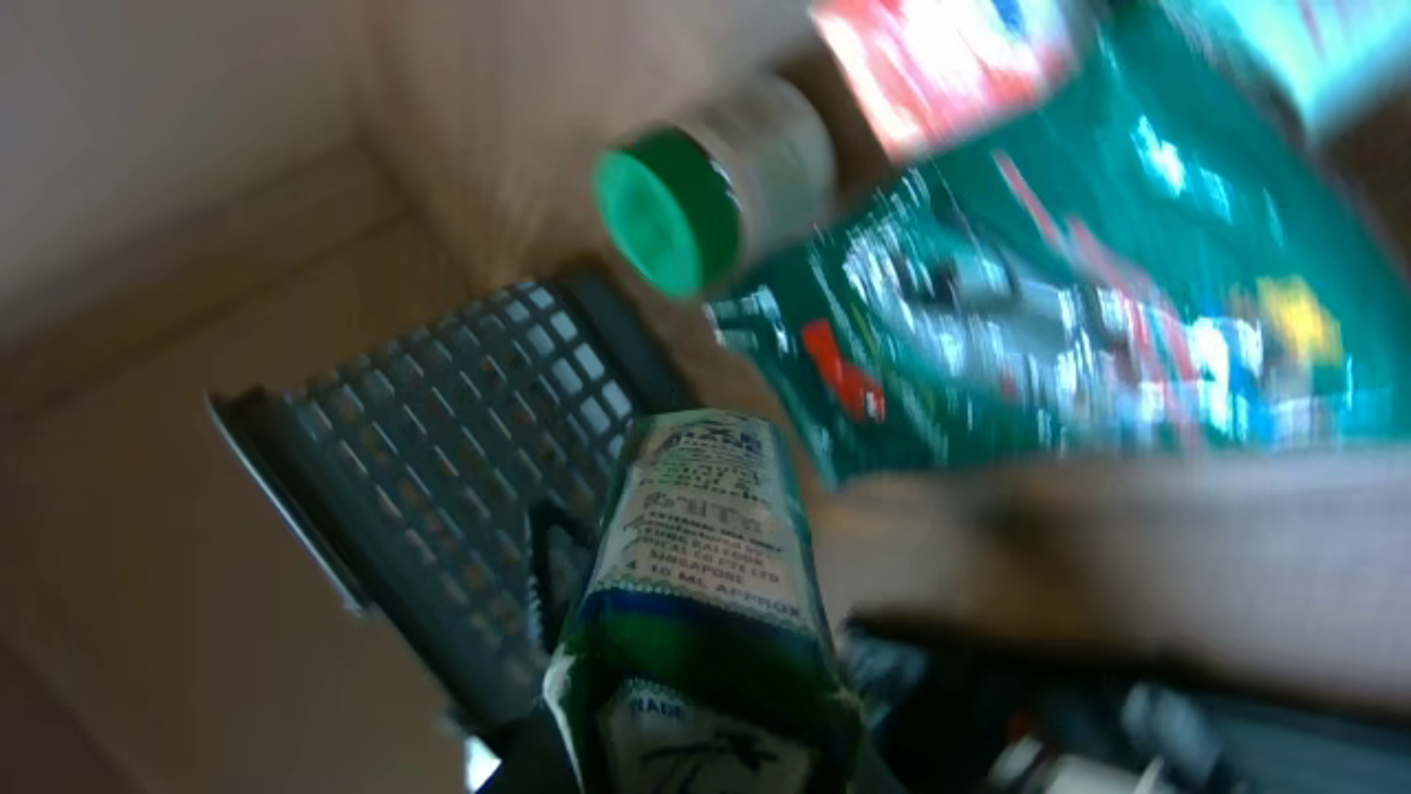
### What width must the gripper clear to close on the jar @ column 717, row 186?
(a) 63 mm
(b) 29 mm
a

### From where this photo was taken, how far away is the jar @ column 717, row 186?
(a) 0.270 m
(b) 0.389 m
a

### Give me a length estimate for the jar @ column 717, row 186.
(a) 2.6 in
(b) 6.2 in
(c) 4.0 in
c

